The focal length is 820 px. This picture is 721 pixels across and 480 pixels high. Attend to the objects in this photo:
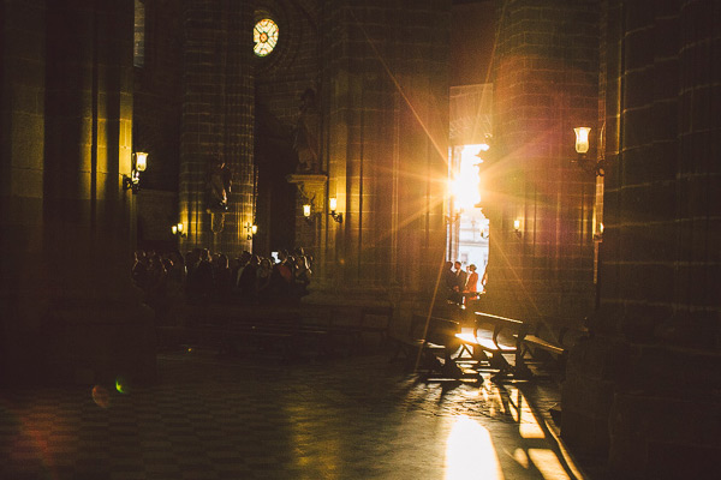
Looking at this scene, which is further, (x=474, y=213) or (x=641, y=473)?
(x=474, y=213)

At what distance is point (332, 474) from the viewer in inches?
226

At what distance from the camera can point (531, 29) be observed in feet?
58.7

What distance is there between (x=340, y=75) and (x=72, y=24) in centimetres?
603

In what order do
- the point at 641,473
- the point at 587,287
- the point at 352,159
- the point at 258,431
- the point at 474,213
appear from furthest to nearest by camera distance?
1. the point at 474,213
2. the point at 587,287
3. the point at 352,159
4. the point at 258,431
5. the point at 641,473

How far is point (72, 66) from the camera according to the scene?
970 cm

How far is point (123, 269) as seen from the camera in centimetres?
986

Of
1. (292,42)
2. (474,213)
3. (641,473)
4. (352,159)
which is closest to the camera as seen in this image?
(641,473)

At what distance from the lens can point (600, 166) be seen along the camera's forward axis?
13562 mm

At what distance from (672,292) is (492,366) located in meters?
5.00

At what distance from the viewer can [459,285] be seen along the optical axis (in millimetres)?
20266

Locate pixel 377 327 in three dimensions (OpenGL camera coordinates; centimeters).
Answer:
(29, -146, -1372)

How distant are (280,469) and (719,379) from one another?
310 centimetres

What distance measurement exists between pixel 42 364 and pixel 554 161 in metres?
12.0

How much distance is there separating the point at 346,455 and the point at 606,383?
2131 mm

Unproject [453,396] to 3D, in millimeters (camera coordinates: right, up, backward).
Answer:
(1067, -1797, -9359)

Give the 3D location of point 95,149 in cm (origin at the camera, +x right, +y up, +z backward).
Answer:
(-317, 108, -976)

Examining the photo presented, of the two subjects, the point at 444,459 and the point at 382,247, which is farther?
the point at 382,247

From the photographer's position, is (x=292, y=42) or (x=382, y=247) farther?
(x=292, y=42)

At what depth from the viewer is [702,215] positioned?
5785mm

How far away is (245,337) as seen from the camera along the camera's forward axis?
40.7 feet

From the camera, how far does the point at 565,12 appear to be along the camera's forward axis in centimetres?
1794

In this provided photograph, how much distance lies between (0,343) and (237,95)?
1634 centimetres
